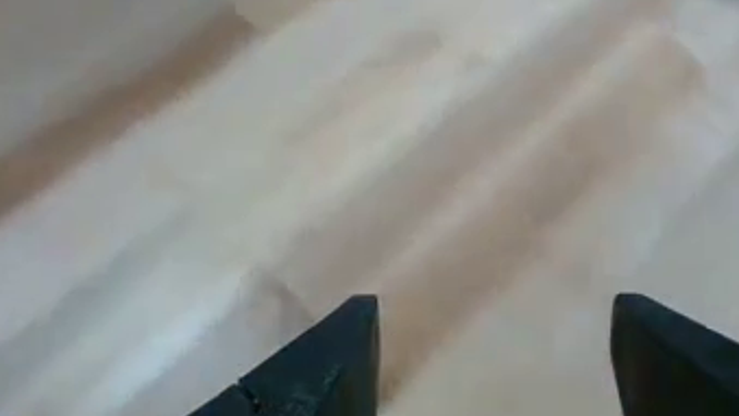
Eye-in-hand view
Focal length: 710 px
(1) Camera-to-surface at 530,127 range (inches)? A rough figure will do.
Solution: 15 inches
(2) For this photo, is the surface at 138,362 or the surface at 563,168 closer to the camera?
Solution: the surface at 138,362
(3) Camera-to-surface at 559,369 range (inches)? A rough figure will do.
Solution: 13 inches
